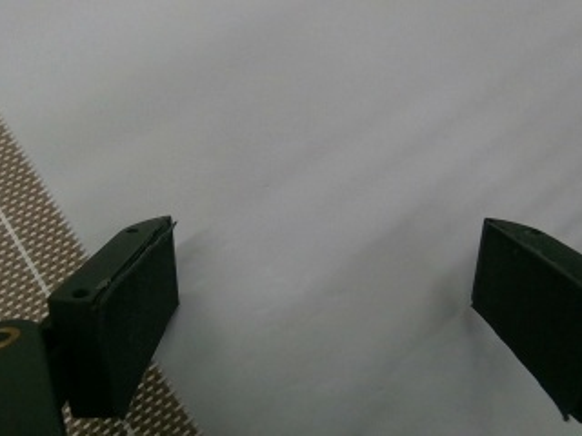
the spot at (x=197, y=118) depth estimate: 4.7 inches
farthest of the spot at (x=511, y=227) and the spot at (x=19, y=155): the spot at (x=19, y=155)
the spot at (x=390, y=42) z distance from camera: 5.3 inches
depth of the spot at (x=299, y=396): 3.8 inches
